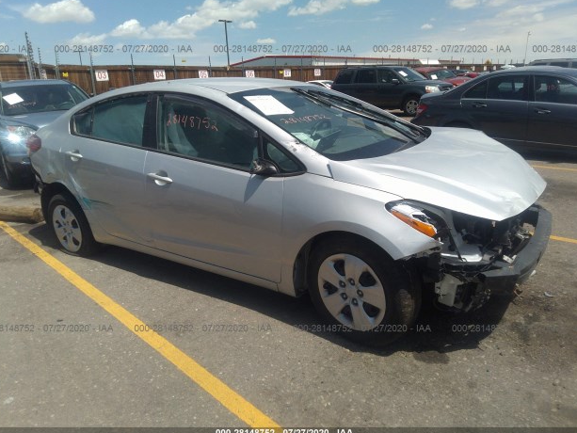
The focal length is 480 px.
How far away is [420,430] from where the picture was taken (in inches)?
93.6

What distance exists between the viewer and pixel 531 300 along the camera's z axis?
11.6ft

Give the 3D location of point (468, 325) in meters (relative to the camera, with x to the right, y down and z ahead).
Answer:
(1.21, 0.73, 3.24)

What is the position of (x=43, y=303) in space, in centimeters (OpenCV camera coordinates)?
(-196, 70, 384)

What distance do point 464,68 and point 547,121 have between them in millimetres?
43279

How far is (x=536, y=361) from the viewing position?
2846 mm

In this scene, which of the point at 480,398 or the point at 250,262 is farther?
the point at 250,262

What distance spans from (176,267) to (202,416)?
80.8 inches

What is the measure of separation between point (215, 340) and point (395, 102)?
13.4 m

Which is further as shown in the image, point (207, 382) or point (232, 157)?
point (232, 157)

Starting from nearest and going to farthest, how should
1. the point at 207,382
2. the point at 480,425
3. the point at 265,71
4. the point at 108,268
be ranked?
the point at 480,425 < the point at 207,382 < the point at 108,268 < the point at 265,71

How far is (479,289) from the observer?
2.77 m

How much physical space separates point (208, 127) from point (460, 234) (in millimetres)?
1906

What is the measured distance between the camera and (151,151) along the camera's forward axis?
3.77 m

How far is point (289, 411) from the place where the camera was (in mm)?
2545

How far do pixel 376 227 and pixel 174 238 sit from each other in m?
1.71

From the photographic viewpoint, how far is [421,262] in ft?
9.01

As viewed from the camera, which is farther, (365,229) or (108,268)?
(108,268)

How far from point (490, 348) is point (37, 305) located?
11.0ft

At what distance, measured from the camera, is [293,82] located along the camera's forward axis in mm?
4278

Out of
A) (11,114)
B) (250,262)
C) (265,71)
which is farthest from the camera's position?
(265,71)

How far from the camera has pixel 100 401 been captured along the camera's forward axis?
269 cm

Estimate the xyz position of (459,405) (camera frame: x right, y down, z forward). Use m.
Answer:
(0.90, 0.99, 2.52)
